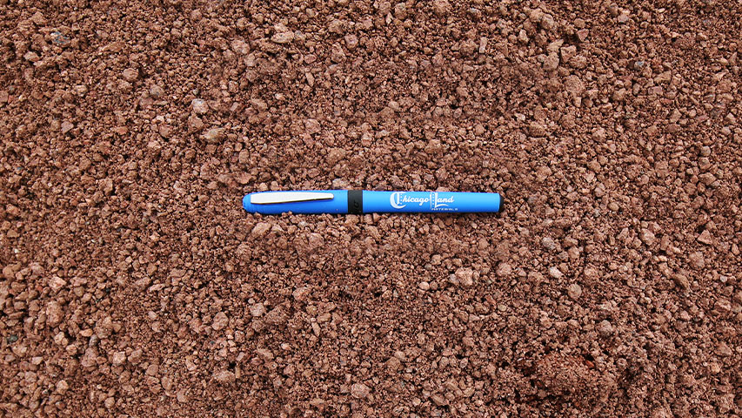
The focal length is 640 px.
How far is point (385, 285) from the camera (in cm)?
34.3
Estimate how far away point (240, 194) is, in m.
0.355
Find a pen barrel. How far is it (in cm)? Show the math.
Pixel: (431, 203)
Edges: (363, 199), (498, 203)
Size in the image = √((498 − 363)² + (203 − 199)²) = 135 px
Real size ≈ 7.3 cm
Depth = focal length × real size ÷ size in the image = 640 × 7.3 ÷ 135 = 34.6 cm
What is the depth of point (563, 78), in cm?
36.0
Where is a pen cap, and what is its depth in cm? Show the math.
Pixel: (297, 202)
Edges: (242, 203), (347, 201)
Size in the image = √((347 − 242)² + (203 − 201)²) = 105 px
Real size ≈ 5.7 cm
Depth = focal length × real size ÷ size in the image = 640 × 5.7 ÷ 105 = 34.7 cm
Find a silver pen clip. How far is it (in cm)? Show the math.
Pixel: (288, 197)
Edges: (250, 198), (334, 196)
Size in the image = √((334 − 250)² + (198 − 196)²) = 84 px
Real size ≈ 4.5 cm
Depth = focal length × real size ÷ size in the image = 640 × 4.5 ÷ 84 = 34.3 cm
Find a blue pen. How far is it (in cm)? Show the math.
Pixel: (371, 202)
Edges: (242, 202), (499, 202)
Size in the image = 499 − 242 = 257 px
Real size ≈ 13.9 cm
Depth = focal length × real size ÷ size in the image = 640 × 13.9 ÷ 257 = 34.6 cm
